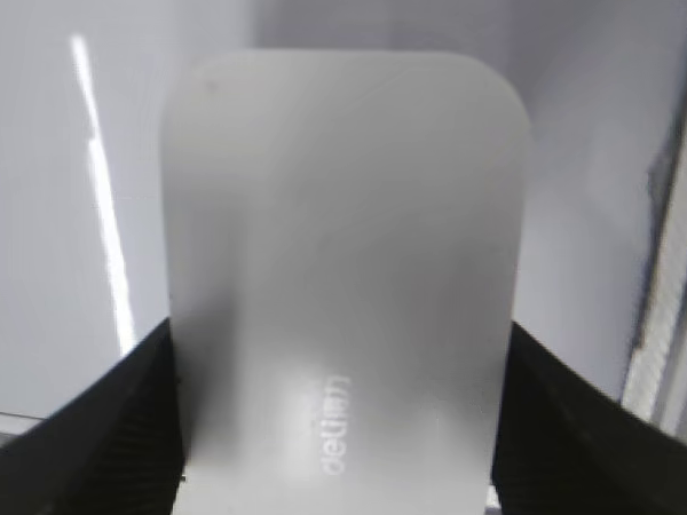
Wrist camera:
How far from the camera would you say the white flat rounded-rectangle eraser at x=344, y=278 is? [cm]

Depth: 10.2 centimeters.

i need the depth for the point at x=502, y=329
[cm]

About 10.4 centimeters.

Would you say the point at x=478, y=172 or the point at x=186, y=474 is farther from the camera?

The point at x=186, y=474 is further away.

